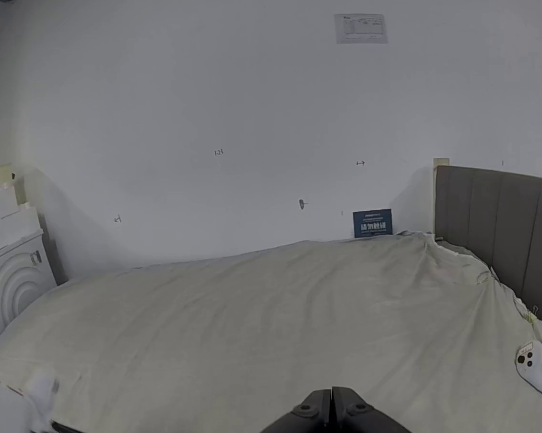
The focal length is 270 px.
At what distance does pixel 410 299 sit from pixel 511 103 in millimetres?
1217

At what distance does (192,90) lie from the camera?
118.4 cm

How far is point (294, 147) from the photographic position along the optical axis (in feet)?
3.823

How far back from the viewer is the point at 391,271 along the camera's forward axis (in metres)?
0.716

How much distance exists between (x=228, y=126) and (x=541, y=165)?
63.03 inches

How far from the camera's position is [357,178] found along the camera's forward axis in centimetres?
114.3

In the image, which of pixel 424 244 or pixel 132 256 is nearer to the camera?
pixel 424 244

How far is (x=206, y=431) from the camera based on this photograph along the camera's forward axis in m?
0.331

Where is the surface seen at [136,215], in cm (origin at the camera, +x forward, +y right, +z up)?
(134.2, -69.9, 3.0)

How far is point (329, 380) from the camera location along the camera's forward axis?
0.388 m

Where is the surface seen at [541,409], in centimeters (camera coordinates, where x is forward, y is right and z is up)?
(17.7, 37.9, -26.4)

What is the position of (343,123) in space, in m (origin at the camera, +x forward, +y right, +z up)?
(1.113, 0.288, 0.409)

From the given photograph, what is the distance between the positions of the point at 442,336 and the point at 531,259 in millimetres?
284

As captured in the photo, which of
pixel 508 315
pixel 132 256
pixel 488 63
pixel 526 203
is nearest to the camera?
pixel 508 315

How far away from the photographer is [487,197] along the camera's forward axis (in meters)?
0.592

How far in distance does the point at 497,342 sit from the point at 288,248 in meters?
0.882

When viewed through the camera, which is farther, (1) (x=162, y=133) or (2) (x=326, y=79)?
(1) (x=162, y=133)

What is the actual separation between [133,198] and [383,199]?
1.219 meters

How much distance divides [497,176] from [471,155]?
60.6 cm

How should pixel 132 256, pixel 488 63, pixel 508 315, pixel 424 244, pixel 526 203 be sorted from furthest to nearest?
pixel 132 256 > pixel 488 63 > pixel 424 244 > pixel 526 203 > pixel 508 315

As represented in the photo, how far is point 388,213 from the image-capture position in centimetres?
114.6

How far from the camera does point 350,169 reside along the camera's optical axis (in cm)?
114.2

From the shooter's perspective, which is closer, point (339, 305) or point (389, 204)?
point (339, 305)
